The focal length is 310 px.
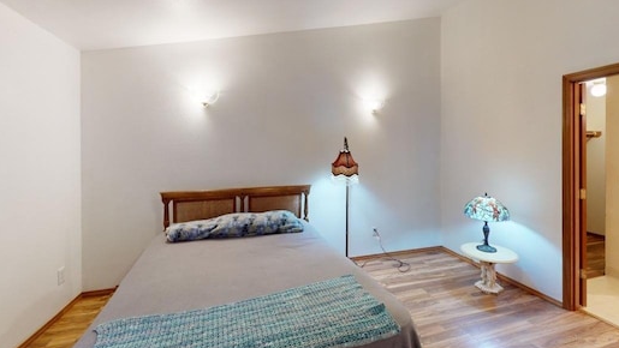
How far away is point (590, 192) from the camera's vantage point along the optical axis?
14.8ft

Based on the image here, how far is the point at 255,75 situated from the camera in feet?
11.4

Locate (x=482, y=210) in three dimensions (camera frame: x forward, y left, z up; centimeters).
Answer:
(286, -166, -35)

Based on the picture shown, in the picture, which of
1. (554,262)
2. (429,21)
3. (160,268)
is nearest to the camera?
(160,268)

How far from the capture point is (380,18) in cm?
363

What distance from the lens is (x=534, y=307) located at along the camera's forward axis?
2561mm

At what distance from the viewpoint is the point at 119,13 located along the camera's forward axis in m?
2.53

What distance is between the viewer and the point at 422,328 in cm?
234

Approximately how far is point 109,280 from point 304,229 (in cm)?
210

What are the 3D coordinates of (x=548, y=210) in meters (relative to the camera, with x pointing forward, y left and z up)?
(2.65, -2.15, -0.33)

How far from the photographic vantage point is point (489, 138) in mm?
3270

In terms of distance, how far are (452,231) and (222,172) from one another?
9.65ft

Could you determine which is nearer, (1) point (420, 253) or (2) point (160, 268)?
(2) point (160, 268)

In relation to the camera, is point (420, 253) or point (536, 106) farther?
point (420, 253)

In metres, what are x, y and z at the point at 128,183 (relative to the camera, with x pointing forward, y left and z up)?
(3.26, 1.85, -0.09)

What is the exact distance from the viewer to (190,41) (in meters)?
3.31

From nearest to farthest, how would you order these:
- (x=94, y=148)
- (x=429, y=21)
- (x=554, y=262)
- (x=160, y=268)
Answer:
(x=160, y=268), (x=554, y=262), (x=94, y=148), (x=429, y=21)

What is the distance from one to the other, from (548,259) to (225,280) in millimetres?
2775

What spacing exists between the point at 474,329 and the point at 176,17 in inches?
139

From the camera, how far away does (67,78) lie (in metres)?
2.97

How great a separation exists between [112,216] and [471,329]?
3470 mm

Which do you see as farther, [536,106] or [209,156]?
[209,156]

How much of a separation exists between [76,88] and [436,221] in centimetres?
436
